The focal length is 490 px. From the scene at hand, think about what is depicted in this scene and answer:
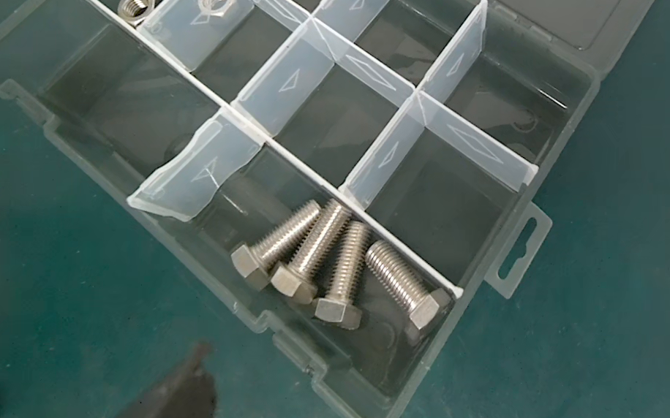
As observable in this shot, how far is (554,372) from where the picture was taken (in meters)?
0.261

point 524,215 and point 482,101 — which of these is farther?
point 482,101

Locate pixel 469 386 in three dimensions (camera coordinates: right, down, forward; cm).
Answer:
(7.3, 8.6, 27.0)

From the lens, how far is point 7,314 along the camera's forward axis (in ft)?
1.116

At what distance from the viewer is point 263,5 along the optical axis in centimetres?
33.6

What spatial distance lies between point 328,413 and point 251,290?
0.072 metres

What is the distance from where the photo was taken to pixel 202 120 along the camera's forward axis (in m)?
0.340

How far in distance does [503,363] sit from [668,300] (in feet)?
0.318

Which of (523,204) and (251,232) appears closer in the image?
(523,204)

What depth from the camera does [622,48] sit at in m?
0.279

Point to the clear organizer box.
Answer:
(185,248)

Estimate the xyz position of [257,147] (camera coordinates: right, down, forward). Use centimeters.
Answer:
(-4.4, -3.8, 31.9)

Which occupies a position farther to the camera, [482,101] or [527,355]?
[482,101]

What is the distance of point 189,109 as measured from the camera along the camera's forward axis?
0.344m

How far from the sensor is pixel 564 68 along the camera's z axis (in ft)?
0.837

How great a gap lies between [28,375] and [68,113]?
0.142 m

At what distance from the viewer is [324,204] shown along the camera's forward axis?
30.6 cm

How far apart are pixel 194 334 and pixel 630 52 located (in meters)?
0.309
